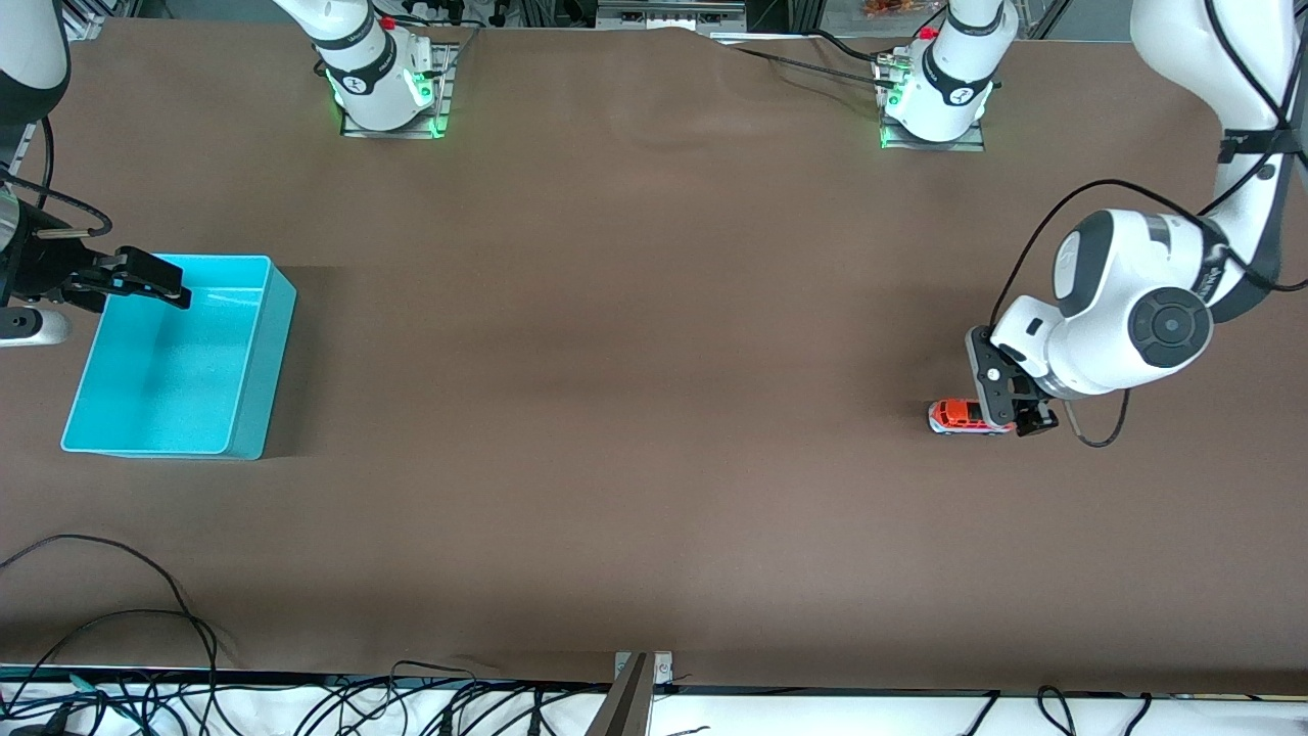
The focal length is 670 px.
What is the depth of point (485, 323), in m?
1.130
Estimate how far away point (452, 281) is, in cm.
115.6
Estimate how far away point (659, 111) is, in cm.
125.5
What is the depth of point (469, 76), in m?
1.293
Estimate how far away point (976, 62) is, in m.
1.079
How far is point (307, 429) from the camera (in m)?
1.074
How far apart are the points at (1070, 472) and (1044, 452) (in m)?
0.047
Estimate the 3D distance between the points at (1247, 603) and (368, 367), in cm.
141.2
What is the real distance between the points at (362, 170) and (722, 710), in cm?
110.0
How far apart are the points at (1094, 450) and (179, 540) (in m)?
1.440
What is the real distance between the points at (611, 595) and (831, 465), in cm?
39.4
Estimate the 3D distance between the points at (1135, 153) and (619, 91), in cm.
97.2
